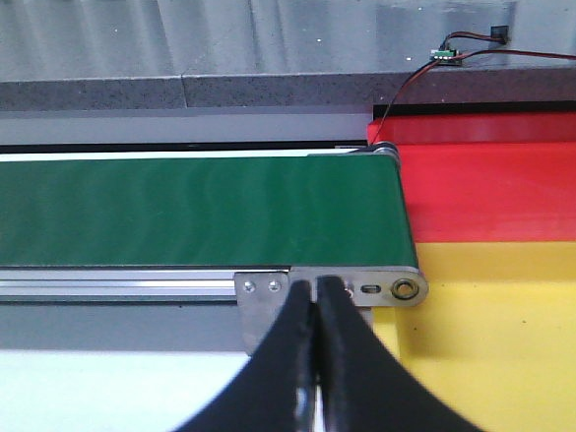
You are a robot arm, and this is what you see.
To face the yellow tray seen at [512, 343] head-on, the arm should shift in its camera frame down.
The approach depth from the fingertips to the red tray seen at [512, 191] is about 35.0 cm.
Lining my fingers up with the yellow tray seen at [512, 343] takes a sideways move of 12.6 cm to the right.
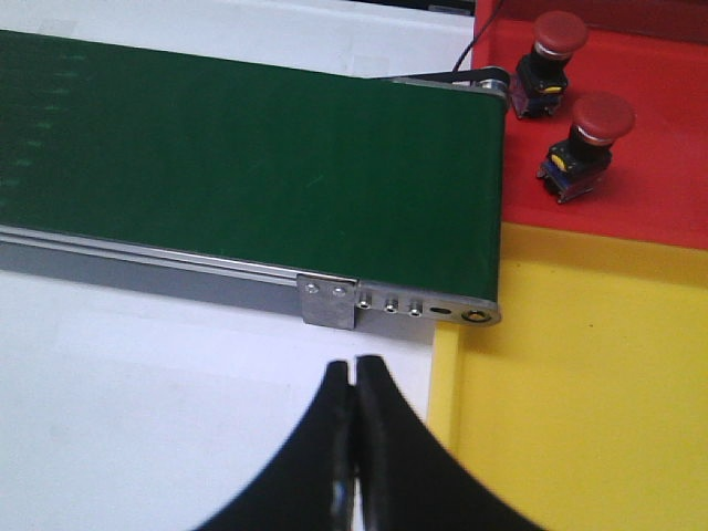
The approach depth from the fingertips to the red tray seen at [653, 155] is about 33.5 cm.
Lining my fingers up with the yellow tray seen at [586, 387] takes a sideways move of 14.2 cm to the right.
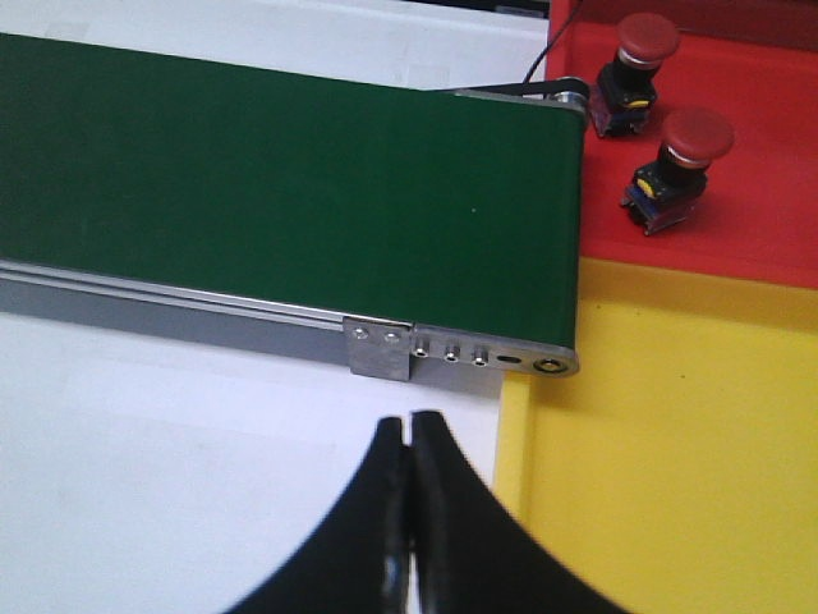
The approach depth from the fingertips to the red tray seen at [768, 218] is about 30.9 cm.
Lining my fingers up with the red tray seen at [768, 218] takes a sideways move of 23.2 cm to the right.
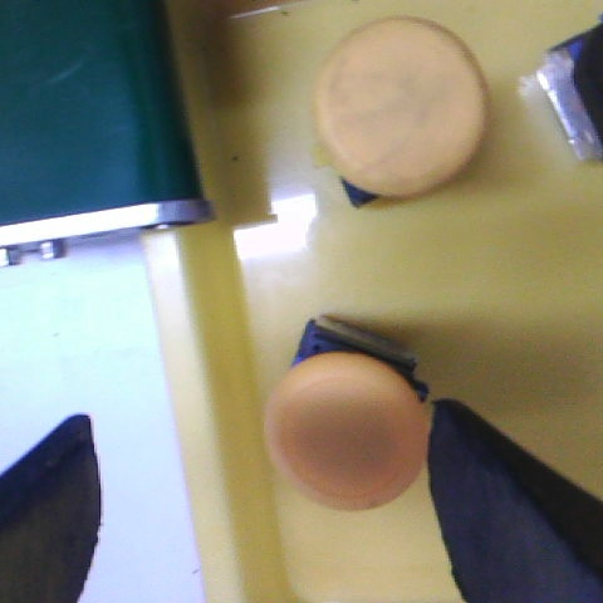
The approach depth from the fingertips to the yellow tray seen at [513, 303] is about 9.6 cm.
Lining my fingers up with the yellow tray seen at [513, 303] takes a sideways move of 8.2 cm to the right.
